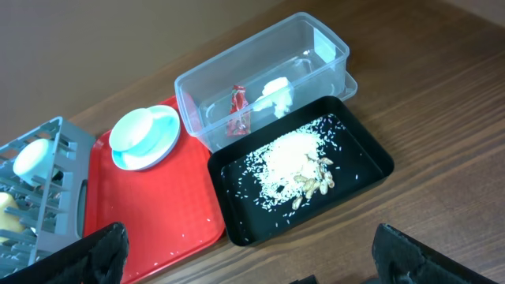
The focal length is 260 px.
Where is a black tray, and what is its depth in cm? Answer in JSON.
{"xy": [361, 158], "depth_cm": 42.0}
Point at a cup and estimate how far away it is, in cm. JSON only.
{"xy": [134, 137], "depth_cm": 55.1}
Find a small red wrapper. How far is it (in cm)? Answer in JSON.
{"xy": [239, 125], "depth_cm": 45.9}
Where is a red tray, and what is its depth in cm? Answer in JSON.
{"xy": [160, 199], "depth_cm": 50.7}
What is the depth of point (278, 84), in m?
0.518
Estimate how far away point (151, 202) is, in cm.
51.1
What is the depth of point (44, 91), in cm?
73.2
